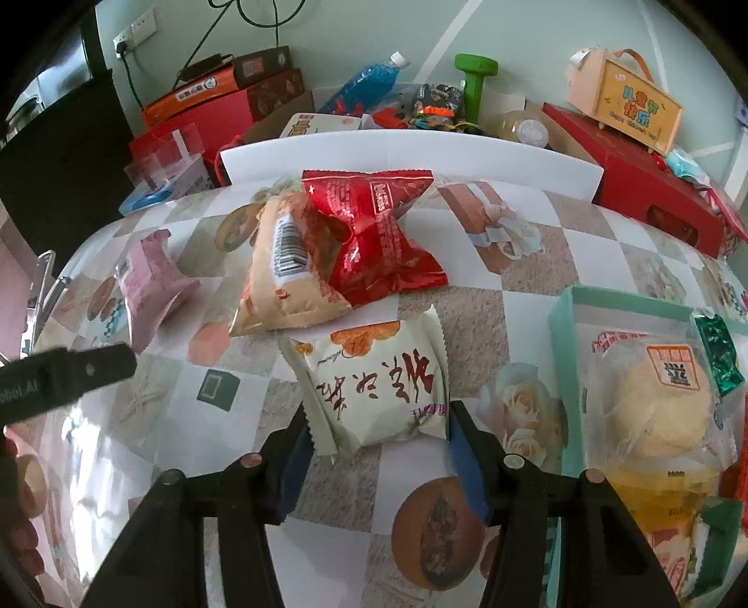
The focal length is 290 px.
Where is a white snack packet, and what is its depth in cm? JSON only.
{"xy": [374, 379], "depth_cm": 11.4}
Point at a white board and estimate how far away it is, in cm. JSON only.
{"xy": [406, 149], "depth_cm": 22.4}
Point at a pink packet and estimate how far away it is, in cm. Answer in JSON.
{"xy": [144, 285], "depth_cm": 13.9}
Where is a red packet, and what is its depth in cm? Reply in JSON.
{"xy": [374, 233], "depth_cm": 12.6}
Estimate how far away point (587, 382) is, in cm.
10.5
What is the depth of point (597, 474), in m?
0.059
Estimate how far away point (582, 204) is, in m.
0.200
